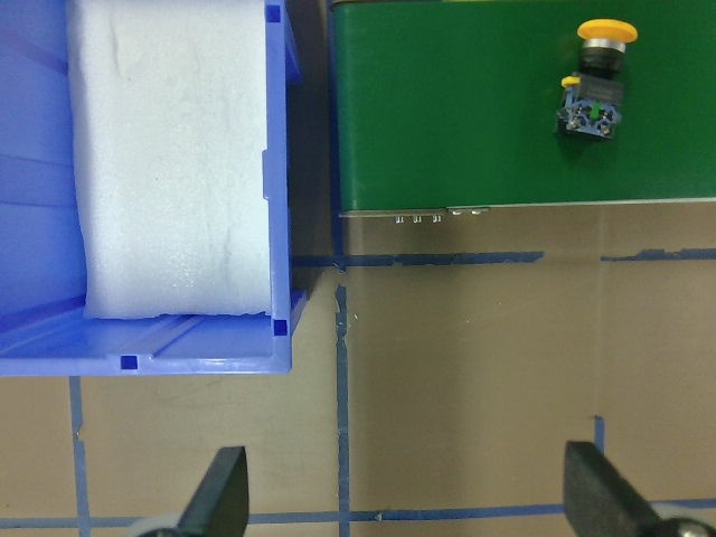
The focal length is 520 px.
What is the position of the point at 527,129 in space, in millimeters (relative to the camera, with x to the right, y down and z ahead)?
(122, -103, 384)

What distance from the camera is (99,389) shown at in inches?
18.28

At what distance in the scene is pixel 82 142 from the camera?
41.0 centimetres

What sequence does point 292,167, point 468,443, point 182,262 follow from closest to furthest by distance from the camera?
1. point 182,262
2. point 292,167
3. point 468,443

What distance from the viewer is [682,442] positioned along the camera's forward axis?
0.487 metres

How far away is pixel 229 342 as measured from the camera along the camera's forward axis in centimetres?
35.8

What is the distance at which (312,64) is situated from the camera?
44.2 cm

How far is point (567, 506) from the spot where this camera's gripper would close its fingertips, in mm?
49

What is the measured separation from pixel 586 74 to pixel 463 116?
0.091 m

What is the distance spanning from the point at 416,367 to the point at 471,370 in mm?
50

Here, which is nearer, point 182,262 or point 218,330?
point 218,330

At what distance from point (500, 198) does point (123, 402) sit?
371mm

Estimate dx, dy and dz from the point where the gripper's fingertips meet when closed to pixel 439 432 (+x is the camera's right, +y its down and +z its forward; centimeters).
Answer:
(5.8, 9.4, 31.7)

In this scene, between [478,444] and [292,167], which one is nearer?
[292,167]

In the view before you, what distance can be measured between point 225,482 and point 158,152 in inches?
13.67

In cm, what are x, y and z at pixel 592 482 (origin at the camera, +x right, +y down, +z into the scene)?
(5.6, 5.3, 12.7)

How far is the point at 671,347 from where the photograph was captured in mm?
477

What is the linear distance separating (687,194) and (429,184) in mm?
197

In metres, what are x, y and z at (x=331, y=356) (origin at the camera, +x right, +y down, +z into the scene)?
(-0.028, 0.080, 0.468)

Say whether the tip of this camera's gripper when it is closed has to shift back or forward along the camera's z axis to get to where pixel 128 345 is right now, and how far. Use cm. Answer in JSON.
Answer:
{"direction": "forward", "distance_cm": 18.3}

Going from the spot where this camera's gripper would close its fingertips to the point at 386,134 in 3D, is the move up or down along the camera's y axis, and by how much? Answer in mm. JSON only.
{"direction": "up", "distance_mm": 156}

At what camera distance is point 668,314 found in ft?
1.554

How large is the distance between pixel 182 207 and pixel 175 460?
0.233 meters

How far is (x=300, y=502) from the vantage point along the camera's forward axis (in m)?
0.480

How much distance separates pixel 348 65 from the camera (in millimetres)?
377

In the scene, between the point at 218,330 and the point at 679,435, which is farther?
the point at 679,435

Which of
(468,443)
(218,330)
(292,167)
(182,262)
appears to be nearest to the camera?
(218,330)
